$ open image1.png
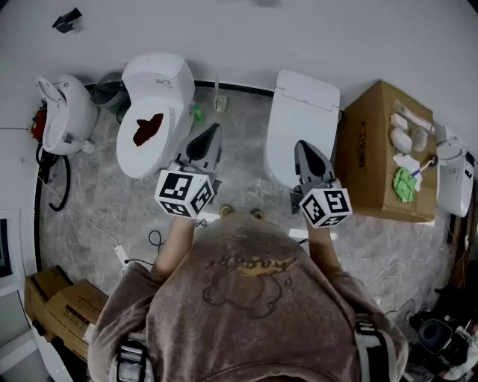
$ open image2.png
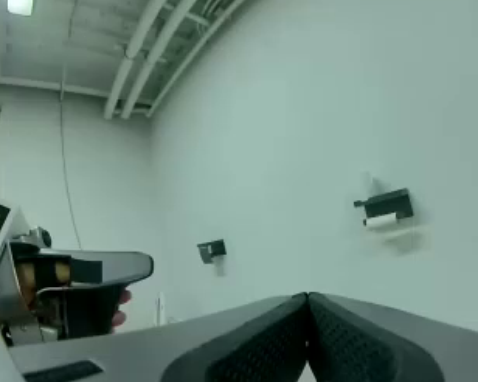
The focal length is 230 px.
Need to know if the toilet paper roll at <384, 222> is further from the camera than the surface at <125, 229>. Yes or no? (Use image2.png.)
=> no
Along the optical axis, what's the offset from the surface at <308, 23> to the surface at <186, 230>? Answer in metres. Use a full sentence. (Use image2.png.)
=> Relative to the camera, the surface at <186, 230> is deeper than the surface at <308, 23> by 0.97 metres.
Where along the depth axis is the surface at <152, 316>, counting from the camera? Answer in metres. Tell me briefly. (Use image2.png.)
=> The depth of the surface at <152, 316> is 2.10 metres.
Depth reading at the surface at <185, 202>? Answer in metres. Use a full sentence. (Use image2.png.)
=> The range from the camera to the surface at <185, 202> is 1.92 metres.
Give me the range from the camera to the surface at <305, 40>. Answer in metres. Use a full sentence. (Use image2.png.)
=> The estimated depth of the surface at <305, 40> from the camera is 0.97 metres.
